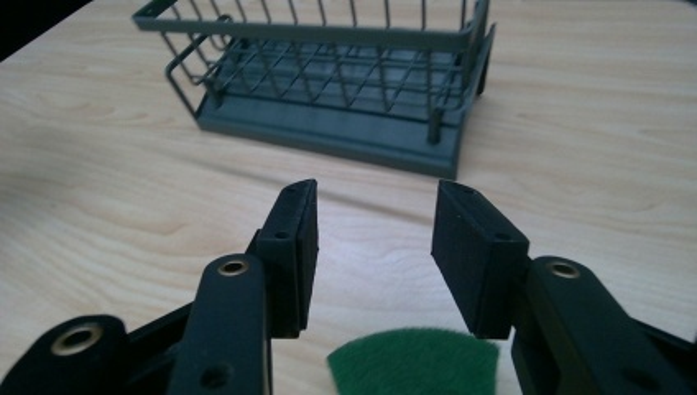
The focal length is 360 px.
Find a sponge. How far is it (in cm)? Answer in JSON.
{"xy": [416, 362], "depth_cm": 15.2}
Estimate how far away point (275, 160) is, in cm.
28.2
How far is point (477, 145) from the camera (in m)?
0.254
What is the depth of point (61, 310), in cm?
23.5
